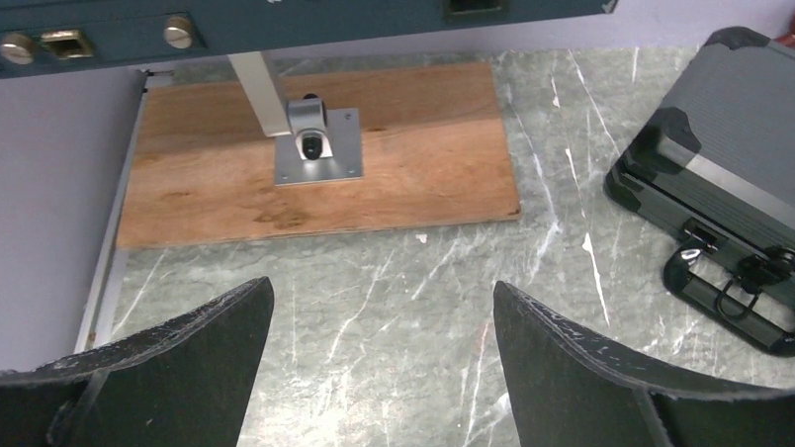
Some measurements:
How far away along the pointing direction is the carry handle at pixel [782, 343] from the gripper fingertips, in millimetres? 96 mm
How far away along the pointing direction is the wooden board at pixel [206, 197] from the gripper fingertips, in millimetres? 256 mm
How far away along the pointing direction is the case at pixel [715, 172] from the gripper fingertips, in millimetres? 207 mm
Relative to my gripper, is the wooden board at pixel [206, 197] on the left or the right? left
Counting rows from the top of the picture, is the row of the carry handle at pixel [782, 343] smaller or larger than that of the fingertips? larger
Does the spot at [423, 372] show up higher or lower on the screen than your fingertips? lower
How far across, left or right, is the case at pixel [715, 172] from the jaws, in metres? right 0.287 m
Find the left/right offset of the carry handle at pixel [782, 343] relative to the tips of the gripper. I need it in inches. right 14.2 in
